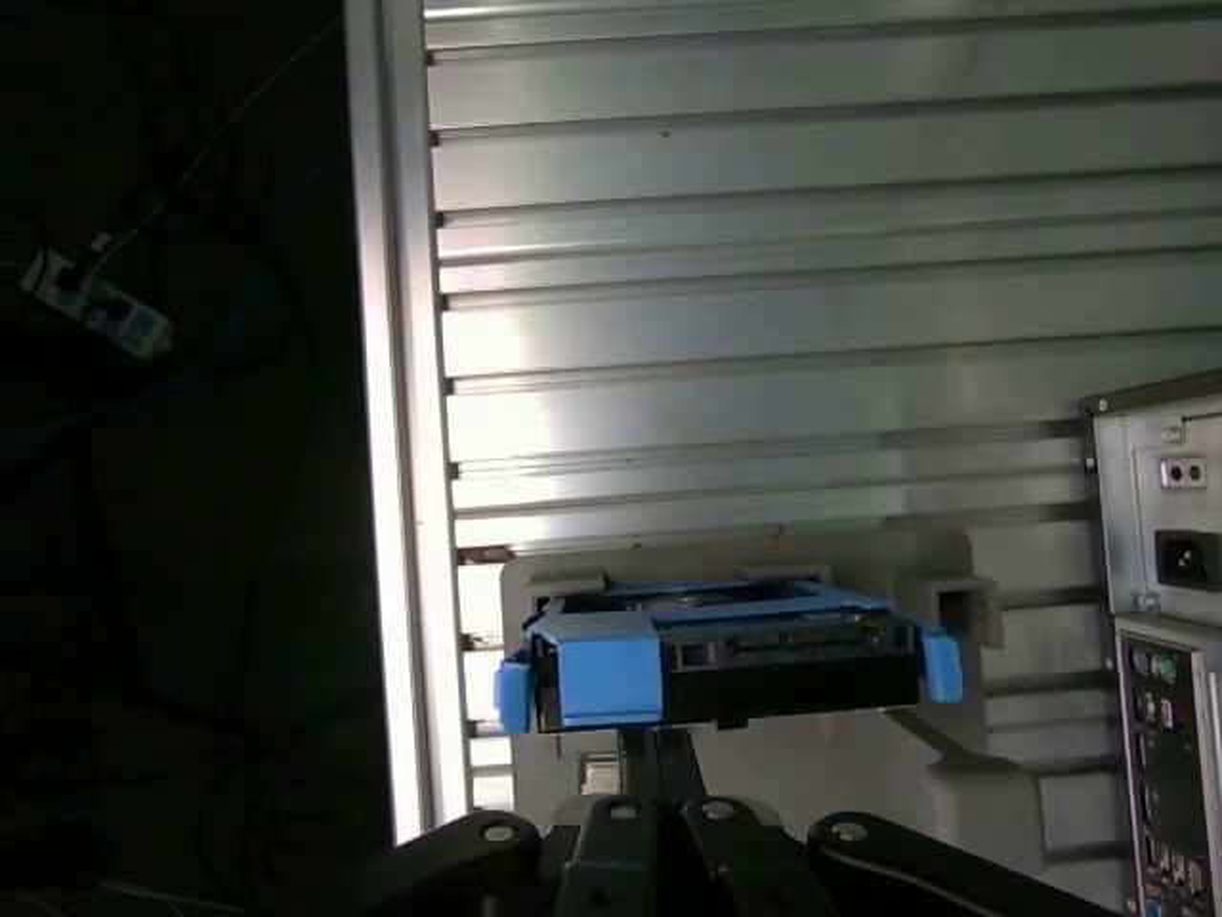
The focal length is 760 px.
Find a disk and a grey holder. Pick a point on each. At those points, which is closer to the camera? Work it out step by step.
Disk: pixel (764, 660), depth ≈ 19.6 cm
Grey holder: pixel (955, 612), depth ≈ 33.0 cm
Comparison: 19.6 < 33.0
Closer: disk
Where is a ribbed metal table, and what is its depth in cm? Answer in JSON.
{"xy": [764, 287], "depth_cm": 35.8}
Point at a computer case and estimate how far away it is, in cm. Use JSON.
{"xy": [1156, 633], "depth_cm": 31.7}
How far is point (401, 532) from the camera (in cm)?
35.0
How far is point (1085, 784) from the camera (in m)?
0.35
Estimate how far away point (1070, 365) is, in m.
0.36
